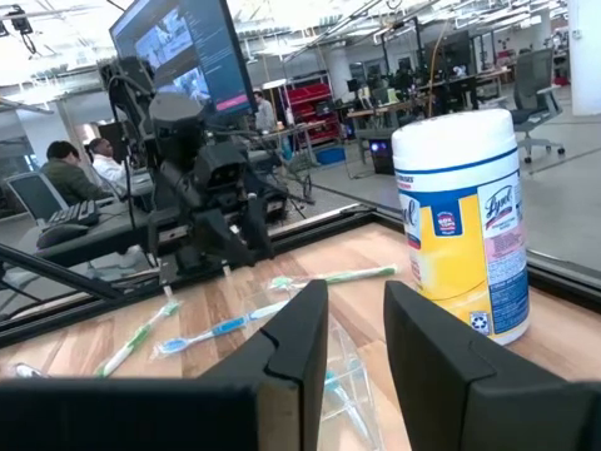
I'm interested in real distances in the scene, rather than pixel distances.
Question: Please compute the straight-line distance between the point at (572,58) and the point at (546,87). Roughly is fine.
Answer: 155 centimetres

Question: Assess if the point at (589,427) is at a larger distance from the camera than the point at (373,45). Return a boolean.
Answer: False

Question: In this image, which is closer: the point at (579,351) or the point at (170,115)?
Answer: The point at (579,351)

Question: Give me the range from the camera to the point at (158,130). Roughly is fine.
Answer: 48 centimetres

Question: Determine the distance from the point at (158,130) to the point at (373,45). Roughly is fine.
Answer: 607 centimetres

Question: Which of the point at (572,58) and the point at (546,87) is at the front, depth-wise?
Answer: The point at (546,87)

